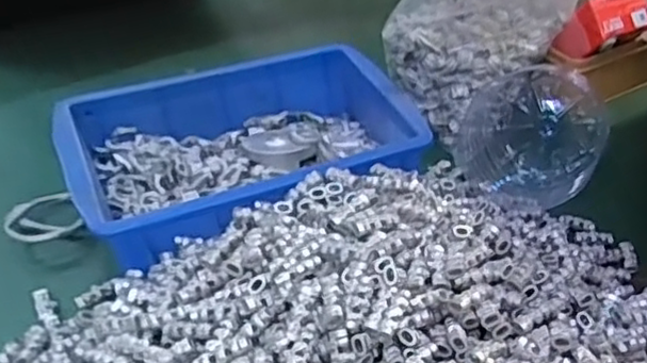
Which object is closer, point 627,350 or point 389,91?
point 627,350

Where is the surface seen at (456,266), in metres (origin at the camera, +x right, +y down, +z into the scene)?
(0.075, 0.047, 0.370)

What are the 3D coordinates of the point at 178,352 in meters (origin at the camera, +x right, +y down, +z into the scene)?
(-0.072, 0.092, 0.375)

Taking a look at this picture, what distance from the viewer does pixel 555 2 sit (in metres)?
0.627

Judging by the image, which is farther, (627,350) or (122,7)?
(122,7)

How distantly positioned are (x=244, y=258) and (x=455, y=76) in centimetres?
28.4

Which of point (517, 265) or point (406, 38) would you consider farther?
point (406, 38)

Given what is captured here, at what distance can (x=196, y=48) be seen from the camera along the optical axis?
33.16 inches

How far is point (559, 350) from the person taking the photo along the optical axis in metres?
0.326

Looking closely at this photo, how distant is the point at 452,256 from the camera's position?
1.235 feet

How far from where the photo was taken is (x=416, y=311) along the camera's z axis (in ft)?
1.163

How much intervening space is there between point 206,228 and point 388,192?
0.124 metres

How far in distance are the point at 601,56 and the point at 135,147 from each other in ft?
1.369

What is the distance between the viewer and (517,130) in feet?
1.881

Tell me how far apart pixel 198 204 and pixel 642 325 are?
0.993 feet

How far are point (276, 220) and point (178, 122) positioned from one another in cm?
22.3

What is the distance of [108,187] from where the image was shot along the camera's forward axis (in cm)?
55.9

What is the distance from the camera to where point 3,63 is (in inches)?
32.44

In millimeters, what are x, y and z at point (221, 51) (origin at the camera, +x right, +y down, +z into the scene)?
(-99, -136, 814)

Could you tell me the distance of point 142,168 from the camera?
0.571 m

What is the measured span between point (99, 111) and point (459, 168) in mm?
289

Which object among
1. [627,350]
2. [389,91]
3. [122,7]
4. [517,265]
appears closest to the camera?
[627,350]

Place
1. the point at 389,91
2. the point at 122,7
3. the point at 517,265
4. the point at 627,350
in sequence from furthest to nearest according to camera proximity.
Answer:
the point at 122,7, the point at 389,91, the point at 517,265, the point at 627,350
